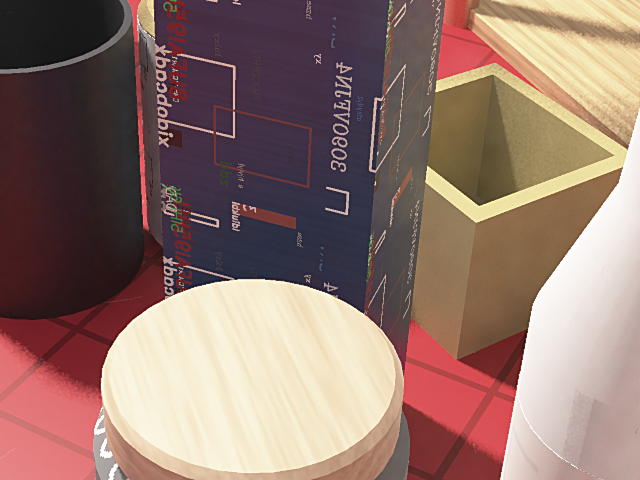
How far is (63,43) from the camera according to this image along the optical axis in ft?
1.746

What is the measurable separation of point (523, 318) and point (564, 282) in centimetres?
22.1

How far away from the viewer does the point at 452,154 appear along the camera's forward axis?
0.568 metres

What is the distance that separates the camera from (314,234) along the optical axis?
0.375m

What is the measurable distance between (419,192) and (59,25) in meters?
0.192

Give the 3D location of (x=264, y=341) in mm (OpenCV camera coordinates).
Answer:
(-12, 22, 279)

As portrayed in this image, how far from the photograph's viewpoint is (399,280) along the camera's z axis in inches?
16.70

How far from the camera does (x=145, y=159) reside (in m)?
0.537

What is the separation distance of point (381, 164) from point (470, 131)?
0.216 metres

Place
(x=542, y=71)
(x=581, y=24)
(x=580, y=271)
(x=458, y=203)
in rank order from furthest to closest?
(x=581, y=24)
(x=542, y=71)
(x=458, y=203)
(x=580, y=271)

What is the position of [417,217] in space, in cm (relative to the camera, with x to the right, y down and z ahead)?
(3.3, -0.8, 42.7)

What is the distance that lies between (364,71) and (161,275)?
22.6 centimetres

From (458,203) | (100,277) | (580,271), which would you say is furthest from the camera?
(100,277)

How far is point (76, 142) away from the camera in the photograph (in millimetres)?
473

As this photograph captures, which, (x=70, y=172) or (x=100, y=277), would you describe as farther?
(x=100, y=277)

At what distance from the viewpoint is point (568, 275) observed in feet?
0.975

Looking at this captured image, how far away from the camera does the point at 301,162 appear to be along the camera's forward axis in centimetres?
36.2

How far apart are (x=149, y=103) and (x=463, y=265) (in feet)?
0.468

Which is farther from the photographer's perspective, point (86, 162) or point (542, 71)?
point (542, 71)

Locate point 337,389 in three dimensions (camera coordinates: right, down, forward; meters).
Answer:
(0.004, 0.032, 0.267)

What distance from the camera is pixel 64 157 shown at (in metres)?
0.473

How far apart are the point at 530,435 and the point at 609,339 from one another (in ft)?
0.135
